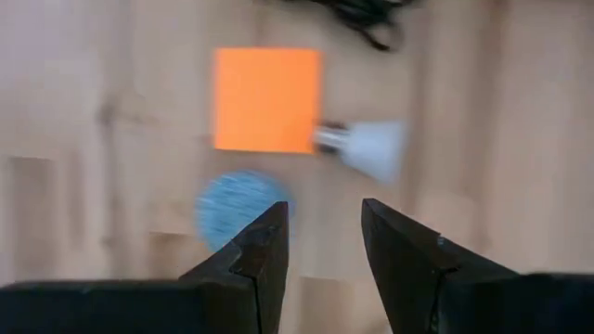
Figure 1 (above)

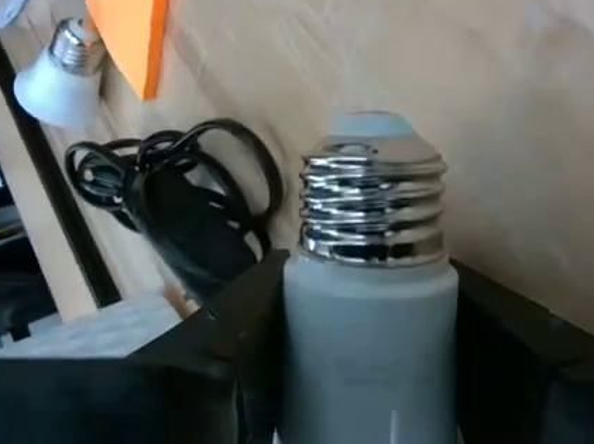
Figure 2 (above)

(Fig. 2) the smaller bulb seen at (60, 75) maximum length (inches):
2.5
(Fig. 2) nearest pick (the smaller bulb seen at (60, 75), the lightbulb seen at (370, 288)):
lightbulb
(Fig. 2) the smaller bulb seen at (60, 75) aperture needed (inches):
1.6
